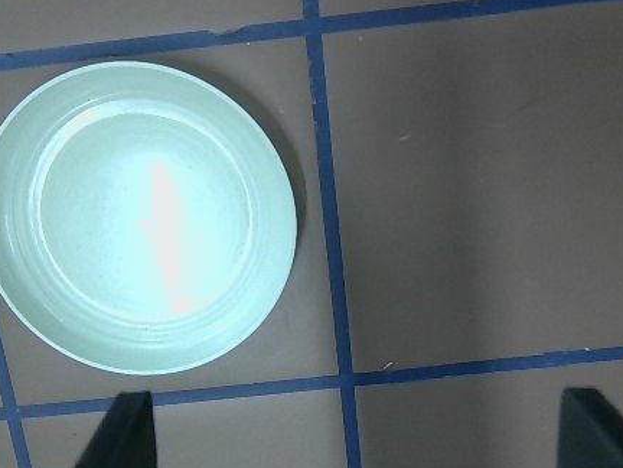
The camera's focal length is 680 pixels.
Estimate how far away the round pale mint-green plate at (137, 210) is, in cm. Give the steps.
Physical size ≈ 19.7 cm
Edge pixels: (137, 62), (137, 373)
Apparent size = 373 - 62 = 311 px
Depth = focal length · physical size / apparent size = 680 · 19.7 / 311 = 43.1 cm
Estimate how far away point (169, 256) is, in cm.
44.1
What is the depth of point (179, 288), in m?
0.45
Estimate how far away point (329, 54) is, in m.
0.42
